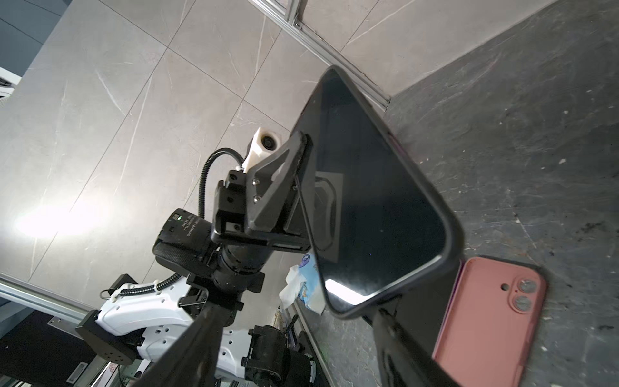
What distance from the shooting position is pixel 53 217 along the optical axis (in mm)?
583

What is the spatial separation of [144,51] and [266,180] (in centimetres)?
70.6

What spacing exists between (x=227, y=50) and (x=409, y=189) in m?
0.78

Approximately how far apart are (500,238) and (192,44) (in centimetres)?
84.0

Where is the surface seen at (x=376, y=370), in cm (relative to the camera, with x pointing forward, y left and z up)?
(33.2, -12.0, -25.2)

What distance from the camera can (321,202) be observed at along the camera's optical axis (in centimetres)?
14.1

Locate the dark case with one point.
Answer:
(450, 239)

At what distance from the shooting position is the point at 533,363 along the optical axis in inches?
7.83

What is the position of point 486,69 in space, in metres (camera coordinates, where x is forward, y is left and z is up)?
(0.417, -0.364, 0.224)

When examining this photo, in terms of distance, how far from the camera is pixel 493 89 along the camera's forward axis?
0.38 meters

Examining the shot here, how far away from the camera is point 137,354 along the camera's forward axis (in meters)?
0.37

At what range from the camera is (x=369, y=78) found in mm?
758

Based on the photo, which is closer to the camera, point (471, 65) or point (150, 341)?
point (150, 341)

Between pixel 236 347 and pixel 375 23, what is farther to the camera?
pixel 375 23

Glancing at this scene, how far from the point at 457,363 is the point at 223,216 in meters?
0.30

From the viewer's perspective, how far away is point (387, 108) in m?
0.73

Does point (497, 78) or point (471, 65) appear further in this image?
point (471, 65)

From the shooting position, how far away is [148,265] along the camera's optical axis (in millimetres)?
641
